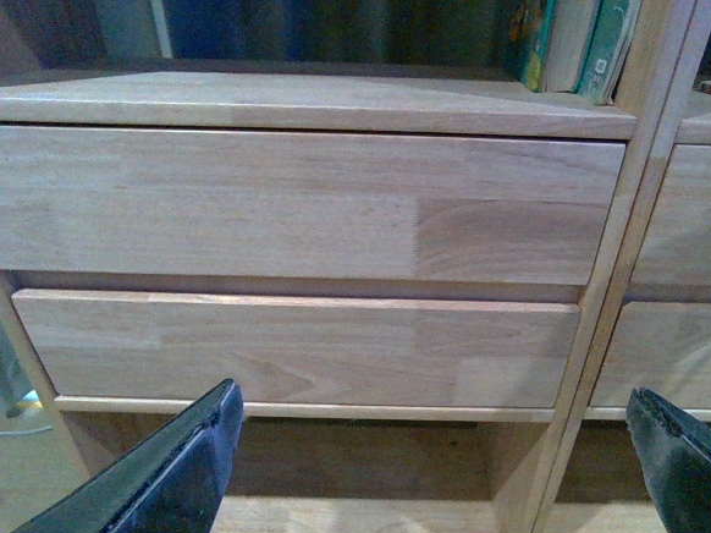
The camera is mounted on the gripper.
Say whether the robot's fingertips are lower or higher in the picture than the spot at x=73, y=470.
higher
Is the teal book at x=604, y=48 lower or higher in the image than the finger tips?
higher
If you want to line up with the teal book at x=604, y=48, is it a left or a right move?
right
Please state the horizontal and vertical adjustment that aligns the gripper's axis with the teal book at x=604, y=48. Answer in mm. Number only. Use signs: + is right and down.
172, -50
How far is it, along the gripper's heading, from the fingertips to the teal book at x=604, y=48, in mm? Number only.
381
